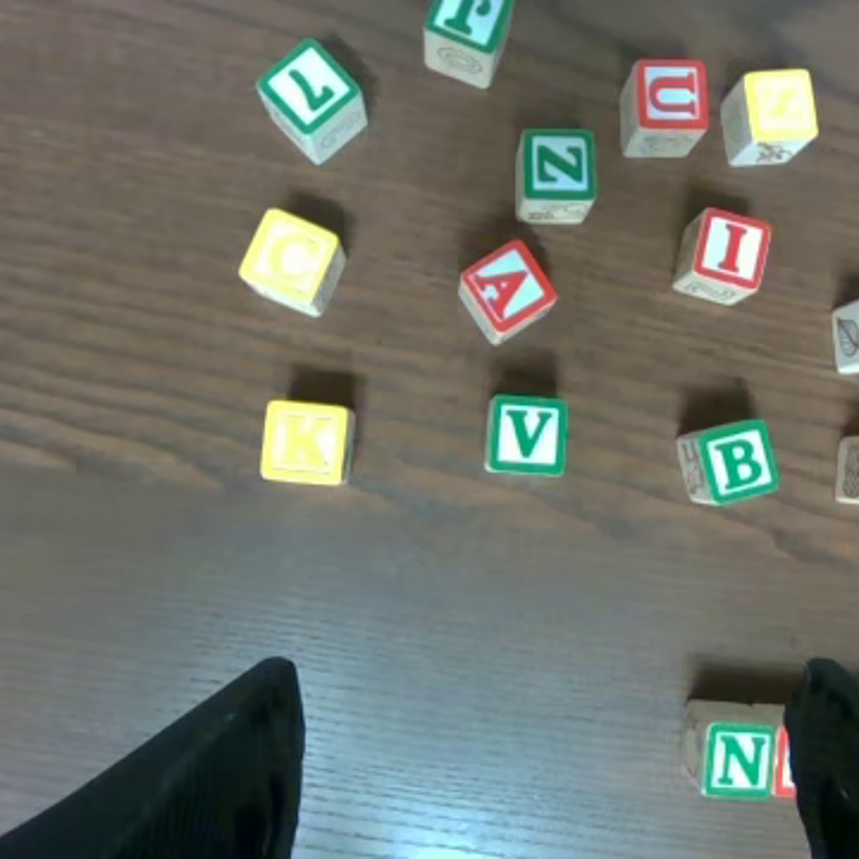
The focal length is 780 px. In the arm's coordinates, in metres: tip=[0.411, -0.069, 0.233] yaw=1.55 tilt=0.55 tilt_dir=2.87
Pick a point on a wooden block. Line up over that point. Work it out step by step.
Wooden block: pixel (721, 254)
Where the gripper would land: (451, 550)
Gap right in the picture ≈ 0.108 m
Gap up in the picture ≈ 0.124 m
Picture right, in the arm's axes = (cos(yaw), sin(yaw)) = (cos(1.55), sin(1.55)) = (0.021, 1.000)
Picture up, in the arm's axes = (-sin(yaw), cos(yaw)) = (-1.000, 0.021)
Move = gap right × picture right + gap up × picture up = 0.108 × (0.021, 1.000) + 0.124 × (-1.000, 0.021) = (-0.122, 0.111) m
New position = tip + move = (0.411, -0.069) + (-0.122, 0.111) = (0.289, 0.042) m
Length of the move = √((-0.122)² + 0.111²) = 0.165 m
Lined up before moving (within 0.02 m)? 0.165 ≥ 0.02, so no
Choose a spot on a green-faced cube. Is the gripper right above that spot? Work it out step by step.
Green-faced cube: pixel (559, 153)
Where the gripper would land: (451, 550)
Gap right in the picture ≈ 0.040 m
Gap up in the picture ≈ 0.162 m
Picture right, in the arm's axes = (cos(yaw), sin(yaw)) = (cos(1.55), sin(1.55)) = (0.021, 1.000)
Picture up, in the arm's axes = (-sin(yaw), cos(yaw)) = (-1.000, 0.021)
Move = gap right × picture right + gap up × picture up = 0.040 × (0.021, 1.000) + 0.162 × (-1.000, 0.021) = (-0.161, 0.043) m
New position = tip + move = (0.411, -0.069) + (-0.161, 0.043) = (0.250, -0.026) m
Length of the move = √((-0.161)² + 0.043²) = 0.167 m
Lined up (within 0.02 m)? 0.167 ≥ 0.02, so no
